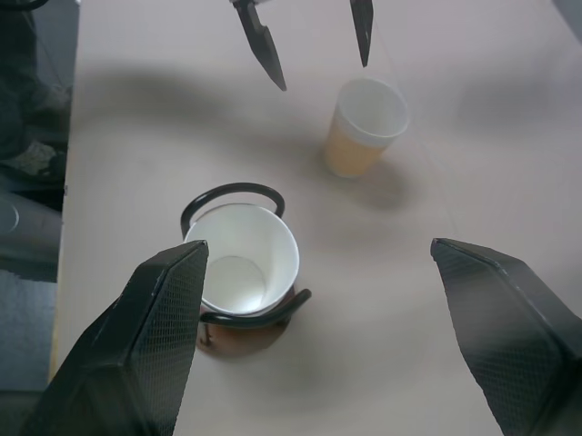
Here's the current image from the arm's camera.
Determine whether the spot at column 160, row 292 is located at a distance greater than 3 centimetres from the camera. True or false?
true
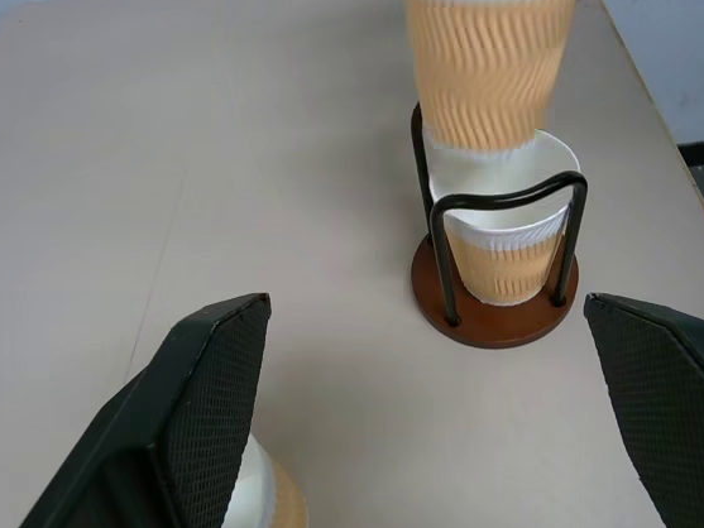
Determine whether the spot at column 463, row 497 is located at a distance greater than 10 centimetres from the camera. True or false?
true
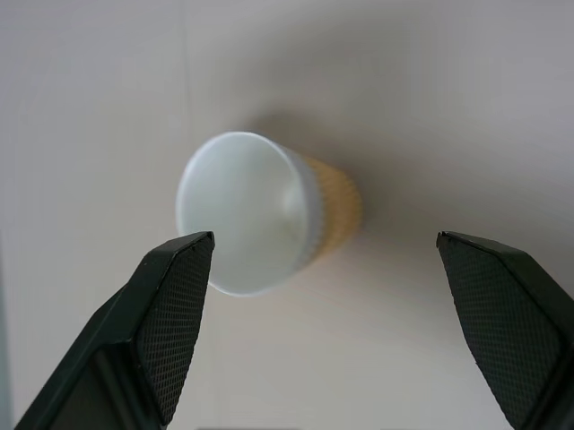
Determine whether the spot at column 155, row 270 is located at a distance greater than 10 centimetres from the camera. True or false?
false
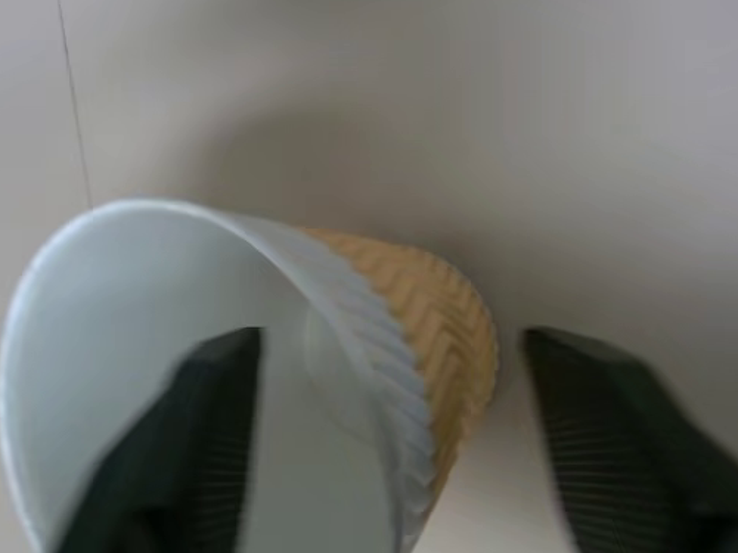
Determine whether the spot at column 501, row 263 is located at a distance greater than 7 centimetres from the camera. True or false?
true
